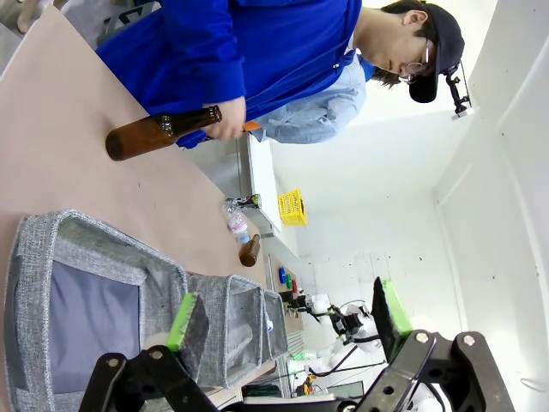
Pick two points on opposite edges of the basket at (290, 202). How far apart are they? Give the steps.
True span ≈ 27.4 cm
Opposite edges: (287, 193), (295, 225)
Span in pixels = sqrt((295 - 287)^2 + (225 - 193)^2) = 33 px
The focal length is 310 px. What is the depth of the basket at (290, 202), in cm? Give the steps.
Distance from the camera = focal length * true span / span in pixels = 310 * 27.4 / 33 = 257.4 cm
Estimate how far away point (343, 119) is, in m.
1.21
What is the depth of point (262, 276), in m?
1.24
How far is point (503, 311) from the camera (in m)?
2.16
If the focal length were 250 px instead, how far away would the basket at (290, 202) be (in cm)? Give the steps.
Distance from the camera = focal length * true span / span in pixels = 250 * 27.4 / 33 = 207.6 cm
